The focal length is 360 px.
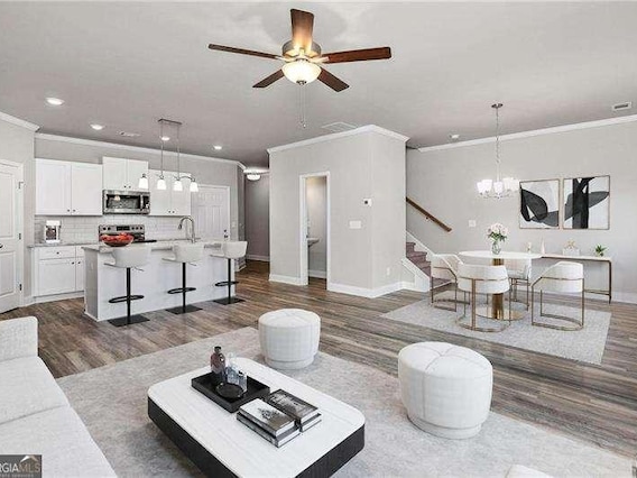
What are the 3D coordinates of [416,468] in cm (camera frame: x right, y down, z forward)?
(52, 120, 188)

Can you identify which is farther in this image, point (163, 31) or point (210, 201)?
point (210, 201)

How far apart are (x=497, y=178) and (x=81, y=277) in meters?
7.55

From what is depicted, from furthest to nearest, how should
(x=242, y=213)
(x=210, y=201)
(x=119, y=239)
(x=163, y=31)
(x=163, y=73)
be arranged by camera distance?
(x=242, y=213) > (x=210, y=201) > (x=119, y=239) > (x=163, y=73) > (x=163, y=31)

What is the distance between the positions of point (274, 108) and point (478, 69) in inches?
104

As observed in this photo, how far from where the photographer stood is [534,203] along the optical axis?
20.6 feet

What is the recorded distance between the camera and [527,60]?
3482 millimetres

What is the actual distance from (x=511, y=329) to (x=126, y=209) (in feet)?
22.5

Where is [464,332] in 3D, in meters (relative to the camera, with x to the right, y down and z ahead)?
(1.69, 1.08, 4.10)

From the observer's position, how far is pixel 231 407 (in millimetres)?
1867

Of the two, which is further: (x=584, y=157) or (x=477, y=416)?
(x=584, y=157)

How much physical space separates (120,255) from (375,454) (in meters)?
3.86

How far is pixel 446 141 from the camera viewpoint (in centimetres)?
712

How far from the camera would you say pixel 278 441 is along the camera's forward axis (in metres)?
1.59

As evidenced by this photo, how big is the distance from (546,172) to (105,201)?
26.0 ft

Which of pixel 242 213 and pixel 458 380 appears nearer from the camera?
pixel 458 380

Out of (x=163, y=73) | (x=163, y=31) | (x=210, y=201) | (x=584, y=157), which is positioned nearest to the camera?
(x=163, y=31)

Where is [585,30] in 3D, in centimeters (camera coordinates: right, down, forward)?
(225, -175, 295)

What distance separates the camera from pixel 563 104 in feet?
15.7

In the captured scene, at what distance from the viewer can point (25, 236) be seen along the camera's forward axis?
586cm

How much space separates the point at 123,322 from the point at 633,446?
506cm

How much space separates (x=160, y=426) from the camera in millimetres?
1959

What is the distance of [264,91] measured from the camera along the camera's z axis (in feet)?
14.3
